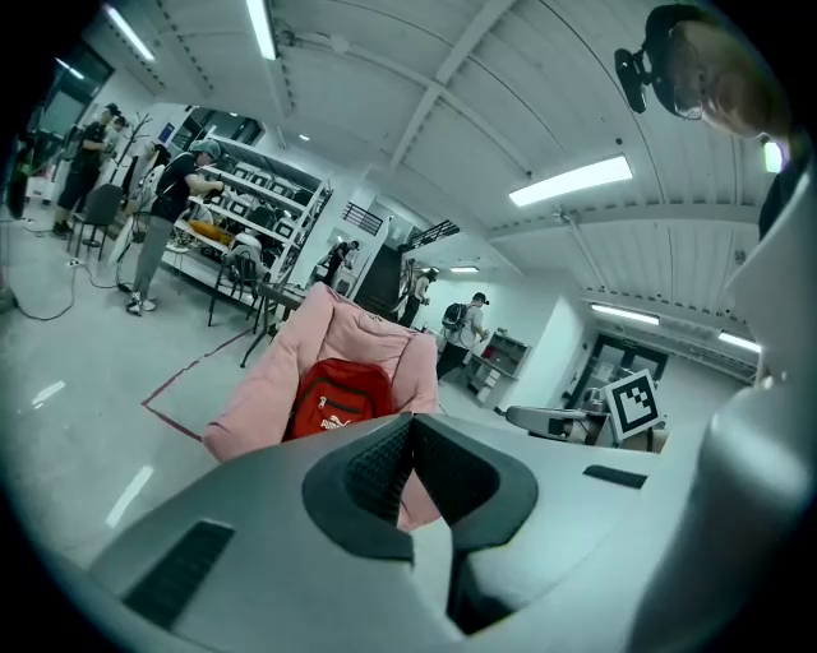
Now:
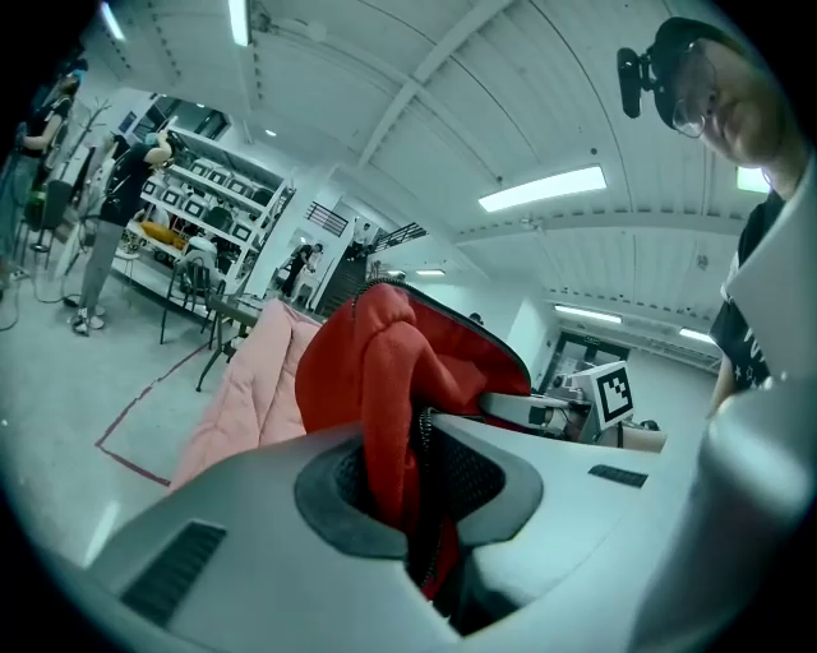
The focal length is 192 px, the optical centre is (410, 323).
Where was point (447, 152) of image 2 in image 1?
[476, 149]
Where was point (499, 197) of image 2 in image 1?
[529, 191]
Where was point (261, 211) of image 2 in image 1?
[301, 210]
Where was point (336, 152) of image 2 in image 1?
[369, 154]
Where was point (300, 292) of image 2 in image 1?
[338, 287]
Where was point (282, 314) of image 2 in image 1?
[325, 296]
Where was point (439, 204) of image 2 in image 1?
[471, 201]
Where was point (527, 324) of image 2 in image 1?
[563, 324]
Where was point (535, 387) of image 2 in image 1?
[569, 391]
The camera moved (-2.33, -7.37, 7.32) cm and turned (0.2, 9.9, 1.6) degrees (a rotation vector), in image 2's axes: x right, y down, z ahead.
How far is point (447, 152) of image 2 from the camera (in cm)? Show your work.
In image 1: (476, 149)
Lens distortion: too large to triangulate
Depth ≈ 174.0 cm
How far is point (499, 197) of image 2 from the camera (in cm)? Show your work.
In image 1: (529, 191)
Lens distortion: too large to triangulate
Depth ≈ 162.9 cm
